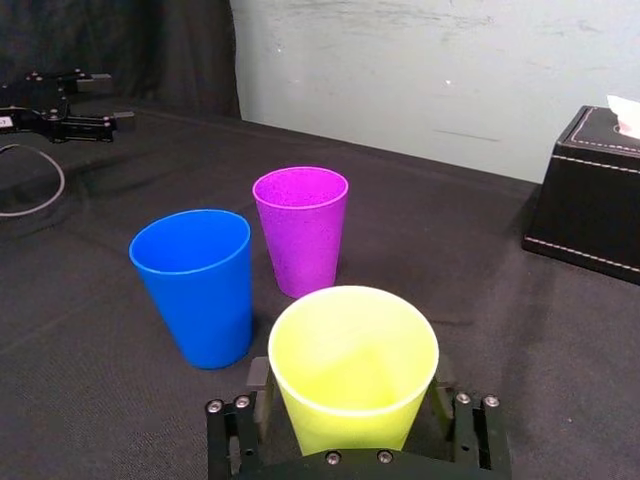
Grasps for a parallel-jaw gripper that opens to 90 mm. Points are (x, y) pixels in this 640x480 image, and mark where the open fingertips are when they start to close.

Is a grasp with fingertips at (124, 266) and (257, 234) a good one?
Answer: No

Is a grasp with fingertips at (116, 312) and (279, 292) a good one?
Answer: Yes

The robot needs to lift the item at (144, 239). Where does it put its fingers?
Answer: [[122, 300], [273, 263]]

